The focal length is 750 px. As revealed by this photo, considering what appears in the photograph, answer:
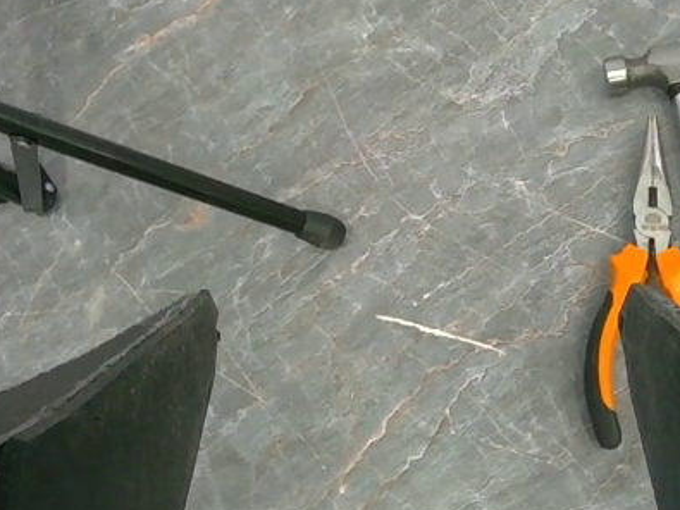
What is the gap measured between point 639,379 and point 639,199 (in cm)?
23.9

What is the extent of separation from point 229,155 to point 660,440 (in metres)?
0.373

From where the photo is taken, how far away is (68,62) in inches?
21.25

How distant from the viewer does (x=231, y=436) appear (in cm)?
39.8

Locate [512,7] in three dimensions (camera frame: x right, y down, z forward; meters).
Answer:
(0.102, -0.147, 0.428)

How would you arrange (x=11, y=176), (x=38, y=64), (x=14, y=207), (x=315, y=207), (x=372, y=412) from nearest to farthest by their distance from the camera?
(x=372, y=412), (x=315, y=207), (x=11, y=176), (x=14, y=207), (x=38, y=64)

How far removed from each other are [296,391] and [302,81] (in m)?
0.190

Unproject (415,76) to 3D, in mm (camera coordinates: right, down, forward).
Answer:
(45, -105, 435)

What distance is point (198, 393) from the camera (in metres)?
0.140

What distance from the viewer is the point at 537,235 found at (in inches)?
14.75

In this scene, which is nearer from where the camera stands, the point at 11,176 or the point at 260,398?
the point at 260,398

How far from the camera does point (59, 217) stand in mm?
492

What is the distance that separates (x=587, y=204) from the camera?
37.1cm

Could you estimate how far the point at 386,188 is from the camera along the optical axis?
16.37 inches

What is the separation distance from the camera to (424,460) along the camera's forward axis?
1.175ft

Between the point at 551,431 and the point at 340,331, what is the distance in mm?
120

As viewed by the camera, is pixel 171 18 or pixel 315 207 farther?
pixel 171 18

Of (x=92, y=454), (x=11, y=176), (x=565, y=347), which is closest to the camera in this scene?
(x=92, y=454)

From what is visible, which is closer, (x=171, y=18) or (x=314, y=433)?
(x=314, y=433)

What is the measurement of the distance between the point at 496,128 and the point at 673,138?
3.71 inches

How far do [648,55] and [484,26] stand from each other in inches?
3.99

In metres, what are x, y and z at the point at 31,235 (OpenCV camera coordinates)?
(-0.192, -0.013, 0.495)

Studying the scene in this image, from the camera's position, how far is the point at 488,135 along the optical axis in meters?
0.405
